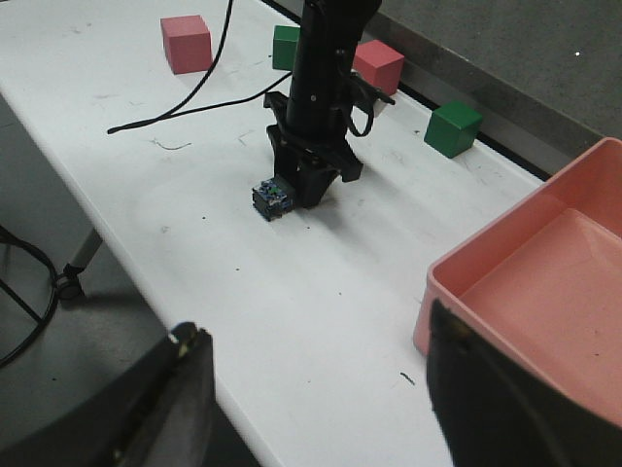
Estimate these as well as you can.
Prompt: Work out which of pixel (122, 357) and pixel (539, 183) is closer to the camera. Format: JSON
Response: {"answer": "pixel (539, 183)"}

Prompt: Check the photo: how much farther is pixel (112, 188) than pixel (267, 413), in cm? Format: JSON
Response: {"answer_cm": 15.4}

Prompt: camera to pixel (145, 421) distance pls
(Unit: cm) Format: JSON
Response: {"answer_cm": 7.7}

Prompt: Which one is less deep in the scene, pixel (24, 73) or pixel (395, 297)? Format: JSON
Response: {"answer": "pixel (395, 297)"}

Prompt: Can you measure pixel (539, 183) to pixel (395, 297), in cm? Format: JSON
Response: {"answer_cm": 27.7}

